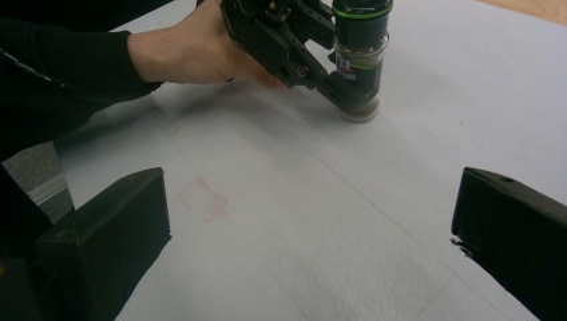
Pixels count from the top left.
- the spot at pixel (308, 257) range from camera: 210 mm
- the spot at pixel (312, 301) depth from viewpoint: 193 mm
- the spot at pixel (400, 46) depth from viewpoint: 329 mm
